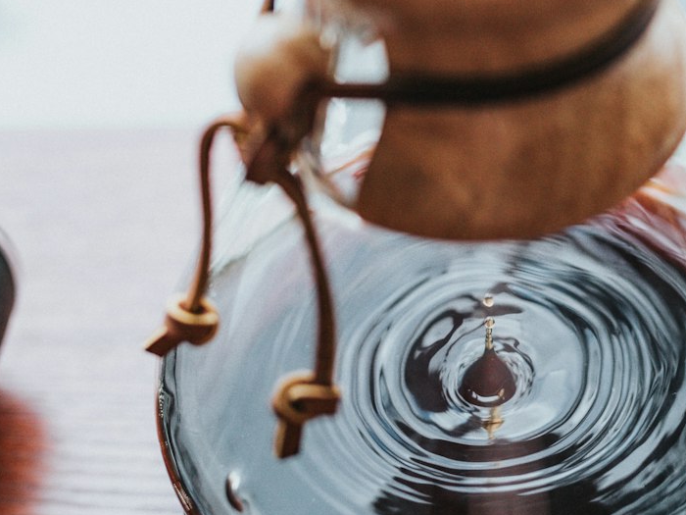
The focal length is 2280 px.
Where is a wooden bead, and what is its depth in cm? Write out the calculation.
Location: (282, 73)
Edges: (282, 14), (282, 131)
Size in the image = 131 − 14 = 117 px
Actual size ≈ 2.0 cm
Depth = focal length × actual size / size in the image = 2280 × 2.0 / 117 = 39.0 cm
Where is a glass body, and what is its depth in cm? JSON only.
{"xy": [513, 427], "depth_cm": 47.7}
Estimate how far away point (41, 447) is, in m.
0.523
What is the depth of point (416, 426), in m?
0.476
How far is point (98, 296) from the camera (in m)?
0.559
